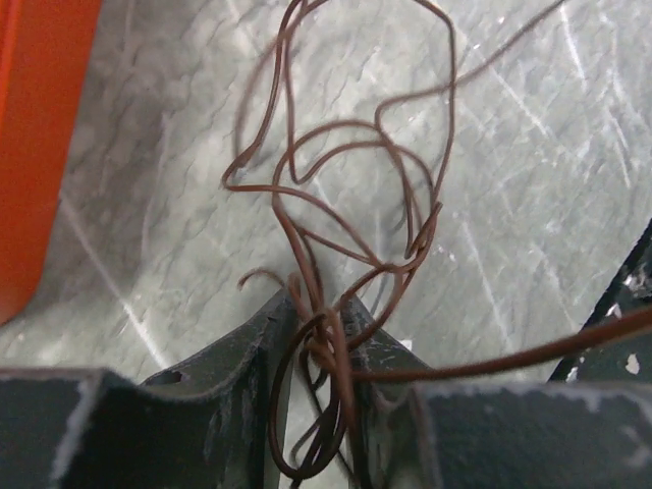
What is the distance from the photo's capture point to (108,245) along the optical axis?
136mm

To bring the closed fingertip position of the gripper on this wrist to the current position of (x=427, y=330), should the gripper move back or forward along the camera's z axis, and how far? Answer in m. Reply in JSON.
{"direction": "forward", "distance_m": 0.028}

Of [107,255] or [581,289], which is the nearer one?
[107,255]

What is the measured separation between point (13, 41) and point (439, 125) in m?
0.14

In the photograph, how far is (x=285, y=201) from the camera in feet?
0.51

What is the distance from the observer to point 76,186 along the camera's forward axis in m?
0.13

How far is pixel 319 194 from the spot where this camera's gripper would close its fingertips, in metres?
0.04

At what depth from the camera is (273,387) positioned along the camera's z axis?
100 mm

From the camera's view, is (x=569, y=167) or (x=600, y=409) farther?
(x=569, y=167)

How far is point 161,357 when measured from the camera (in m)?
0.14

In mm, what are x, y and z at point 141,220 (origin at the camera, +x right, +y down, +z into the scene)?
(-58, -8, 139)

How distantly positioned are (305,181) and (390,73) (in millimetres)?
55

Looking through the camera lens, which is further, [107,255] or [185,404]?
[107,255]

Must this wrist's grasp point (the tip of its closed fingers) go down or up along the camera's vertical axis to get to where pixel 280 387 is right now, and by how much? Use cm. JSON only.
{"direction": "down", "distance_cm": 1.9}

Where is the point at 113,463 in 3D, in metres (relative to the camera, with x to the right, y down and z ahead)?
(-0.018, 0.018, 0.036)

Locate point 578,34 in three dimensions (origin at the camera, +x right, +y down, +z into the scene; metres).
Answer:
(0.117, -0.097, 0.200)

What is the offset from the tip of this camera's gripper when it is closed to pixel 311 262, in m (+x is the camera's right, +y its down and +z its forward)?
(-0.002, -0.012, 0.009)

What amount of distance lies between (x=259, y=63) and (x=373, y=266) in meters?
0.08

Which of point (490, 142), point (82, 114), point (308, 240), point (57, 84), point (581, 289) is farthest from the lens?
point (581, 289)

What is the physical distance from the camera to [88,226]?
134 mm

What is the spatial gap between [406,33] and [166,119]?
0.317 ft

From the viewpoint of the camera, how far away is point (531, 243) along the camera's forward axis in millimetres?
194

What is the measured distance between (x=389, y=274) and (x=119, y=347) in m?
0.10

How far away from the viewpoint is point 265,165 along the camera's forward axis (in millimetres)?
152

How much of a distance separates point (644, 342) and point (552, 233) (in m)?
0.09

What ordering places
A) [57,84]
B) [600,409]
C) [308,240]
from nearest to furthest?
1. [600,409]
2. [57,84]
3. [308,240]

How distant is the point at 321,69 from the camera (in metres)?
0.16
